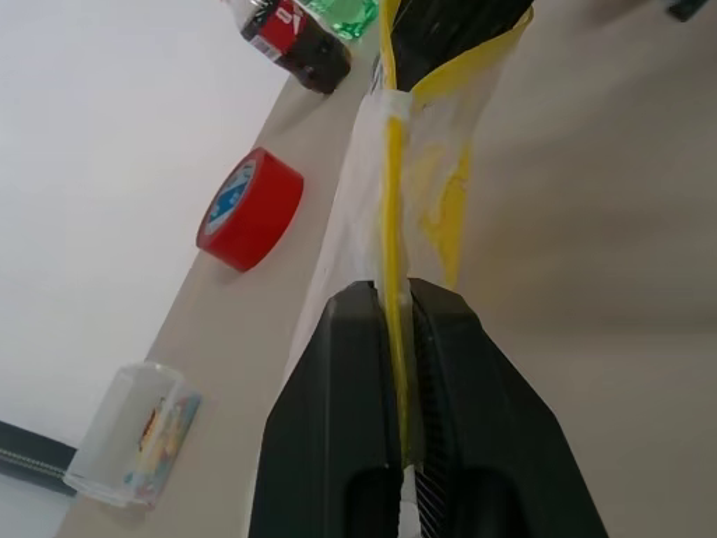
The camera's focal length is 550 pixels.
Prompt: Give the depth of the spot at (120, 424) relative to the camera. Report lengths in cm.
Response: 49.6 centimetres

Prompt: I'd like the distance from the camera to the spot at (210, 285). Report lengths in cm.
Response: 60.3 centimetres

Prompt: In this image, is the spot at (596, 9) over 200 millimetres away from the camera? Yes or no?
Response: Yes

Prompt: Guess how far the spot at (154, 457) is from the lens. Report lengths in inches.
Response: 15.9 inches

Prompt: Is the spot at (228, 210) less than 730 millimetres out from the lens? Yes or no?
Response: Yes

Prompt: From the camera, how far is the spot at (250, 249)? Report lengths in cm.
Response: 48.1 centimetres

